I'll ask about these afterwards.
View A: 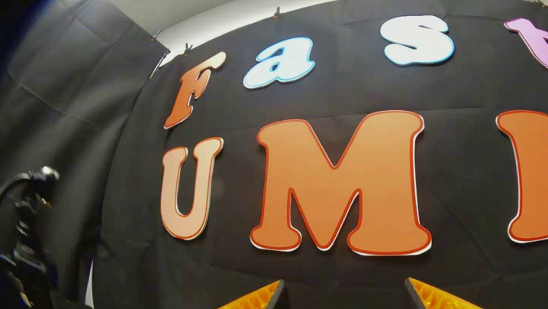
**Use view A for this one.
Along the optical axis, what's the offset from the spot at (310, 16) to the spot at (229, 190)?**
-22.7 cm

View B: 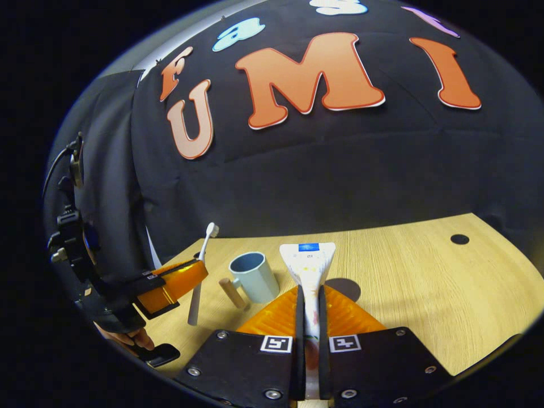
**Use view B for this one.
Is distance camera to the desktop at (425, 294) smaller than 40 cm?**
Yep

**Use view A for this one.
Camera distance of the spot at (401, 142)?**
40.4 cm

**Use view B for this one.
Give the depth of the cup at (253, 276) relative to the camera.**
27.5 cm

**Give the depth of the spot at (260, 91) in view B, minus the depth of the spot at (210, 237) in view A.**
-16.0 cm

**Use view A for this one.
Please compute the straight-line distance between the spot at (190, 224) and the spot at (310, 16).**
88.9 cm

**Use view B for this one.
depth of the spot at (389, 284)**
23.4 cm

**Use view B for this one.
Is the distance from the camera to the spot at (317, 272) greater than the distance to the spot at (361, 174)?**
Nope

